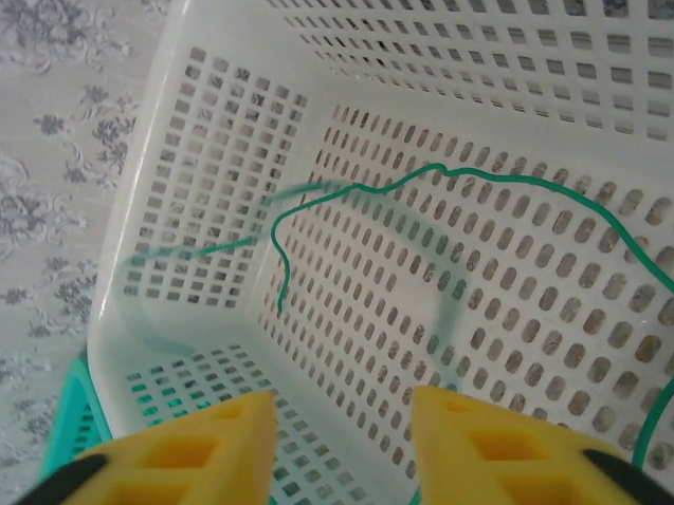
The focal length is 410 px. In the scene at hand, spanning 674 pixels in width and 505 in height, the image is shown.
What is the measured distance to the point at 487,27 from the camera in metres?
0.14

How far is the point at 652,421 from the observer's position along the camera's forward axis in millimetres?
147

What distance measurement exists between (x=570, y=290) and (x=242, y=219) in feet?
0.68

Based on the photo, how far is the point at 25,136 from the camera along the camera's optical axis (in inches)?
9.42

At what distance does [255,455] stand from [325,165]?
22.4 centimetres

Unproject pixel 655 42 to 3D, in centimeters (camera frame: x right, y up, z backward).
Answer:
(8.3, 5.5, -10.7)

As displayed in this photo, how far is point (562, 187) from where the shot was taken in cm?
17.4

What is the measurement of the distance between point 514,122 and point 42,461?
0.41 meters

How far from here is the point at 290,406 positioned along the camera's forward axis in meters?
0.26

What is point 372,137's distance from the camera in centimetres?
25.1

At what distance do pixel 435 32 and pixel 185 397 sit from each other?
0.768 feet

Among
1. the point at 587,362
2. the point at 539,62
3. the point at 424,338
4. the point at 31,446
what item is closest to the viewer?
the point at 539,62

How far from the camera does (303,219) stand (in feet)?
0.94

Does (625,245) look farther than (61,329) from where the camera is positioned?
No

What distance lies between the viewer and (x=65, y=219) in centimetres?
27.0

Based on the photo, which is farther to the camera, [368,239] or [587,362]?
[368,239]

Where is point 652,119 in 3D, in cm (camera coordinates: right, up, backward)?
(10.5, 4.4, -13.6)
